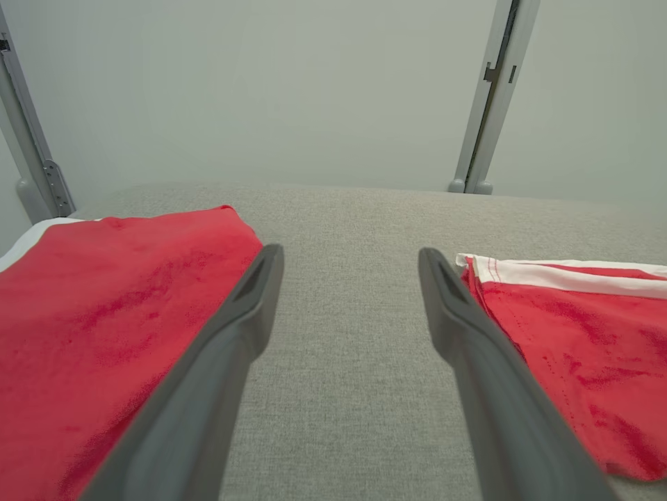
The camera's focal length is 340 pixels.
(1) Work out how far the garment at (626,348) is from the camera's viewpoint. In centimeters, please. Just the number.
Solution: 21.7
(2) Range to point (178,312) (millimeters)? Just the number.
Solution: 202
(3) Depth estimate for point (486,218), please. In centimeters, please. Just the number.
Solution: 38.5
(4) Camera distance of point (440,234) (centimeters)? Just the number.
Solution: 34.7
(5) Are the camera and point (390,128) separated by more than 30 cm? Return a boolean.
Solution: true
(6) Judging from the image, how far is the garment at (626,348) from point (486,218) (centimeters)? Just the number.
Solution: 19.8
